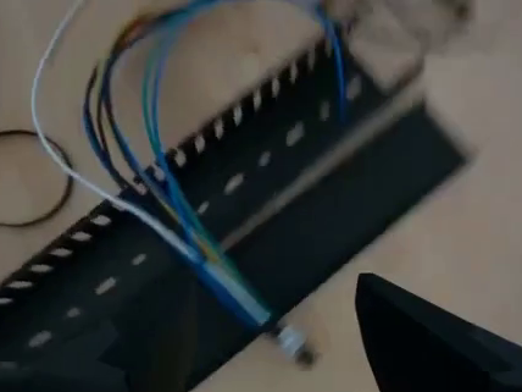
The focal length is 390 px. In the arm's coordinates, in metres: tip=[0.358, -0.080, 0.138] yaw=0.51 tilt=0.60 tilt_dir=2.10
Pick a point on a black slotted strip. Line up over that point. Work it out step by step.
Black slotted strip: pixel (249, 209)
Spot straight below the gripper: (260, 302)
Error right in the picture: about -0.007 m
Error up in the picture: about 0.057 m
Picture right, in the arm's axes = (cos(yaw), sin(yaw)) = (cos(0.51), sin(0.51)) = (0.873, 0.488)
Picture up, in the arm's axes = (-sin(yaw), cos(yaw)) = (-0.488, 0.873)
Move = error right * picture right + error up * picture up = -0.007 * (0.873, 0.488) + 0.057 * (-0.488, 0.873) = (-0.034, 0.046) m
New position = tip + move = (0.358, -0.080) + (-0.034, 0.046) = (0.324, -0.034) m
Length of the move = sqrt((-0.034)^2 + 0.046^2) = 0.057 m
Lined up already (within 0.02 m)? 0.057 >= 0.02, so no
